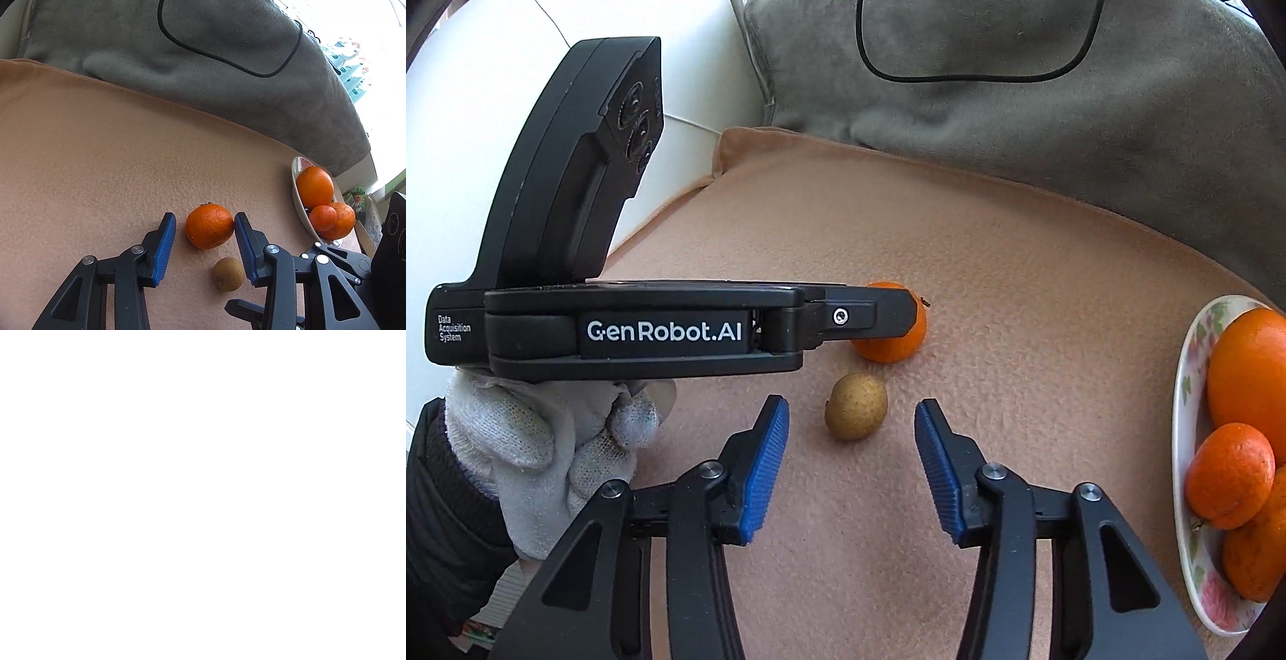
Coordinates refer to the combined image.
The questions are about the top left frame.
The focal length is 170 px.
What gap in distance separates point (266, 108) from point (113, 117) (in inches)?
7.37

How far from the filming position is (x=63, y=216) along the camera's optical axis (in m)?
0.084

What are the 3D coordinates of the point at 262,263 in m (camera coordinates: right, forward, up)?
(0.028, 0.068, -0.047)

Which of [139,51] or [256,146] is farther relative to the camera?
[256,146]

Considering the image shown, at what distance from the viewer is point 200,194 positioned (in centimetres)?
15.6

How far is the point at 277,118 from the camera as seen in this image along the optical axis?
0.232 metres

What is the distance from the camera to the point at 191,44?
145 millimetres

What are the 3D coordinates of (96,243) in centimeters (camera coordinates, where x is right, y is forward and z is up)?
(-7.0, 8.8, -5.0)

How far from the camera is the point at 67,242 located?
2.98 inches

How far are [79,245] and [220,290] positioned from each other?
0.110 m

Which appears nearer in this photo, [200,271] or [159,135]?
[200,271]

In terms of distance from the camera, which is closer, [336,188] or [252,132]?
[252,132]

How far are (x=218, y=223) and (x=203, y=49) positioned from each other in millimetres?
168

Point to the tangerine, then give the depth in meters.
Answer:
(210, 226), 0.110 meters

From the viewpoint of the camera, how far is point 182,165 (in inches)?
6.50

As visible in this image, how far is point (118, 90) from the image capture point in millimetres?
173

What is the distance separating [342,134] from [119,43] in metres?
0.441

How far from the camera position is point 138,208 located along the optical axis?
119 millimetres
